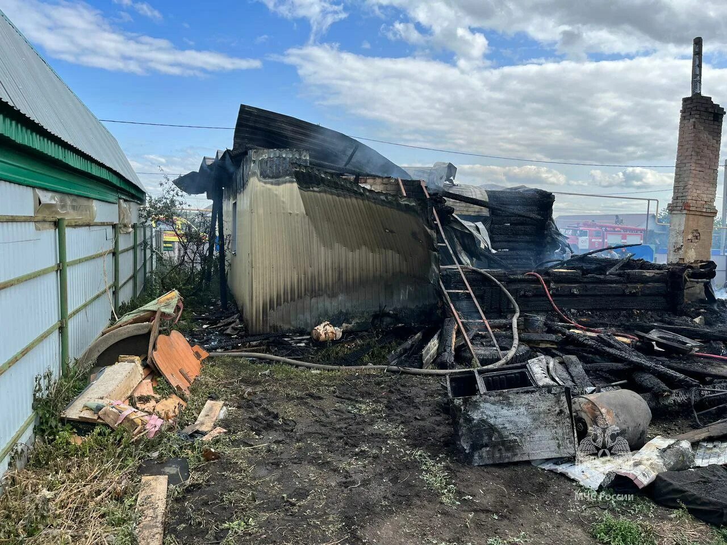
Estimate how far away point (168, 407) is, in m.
4.65
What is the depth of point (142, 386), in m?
4.80
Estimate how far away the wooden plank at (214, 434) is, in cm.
432.8
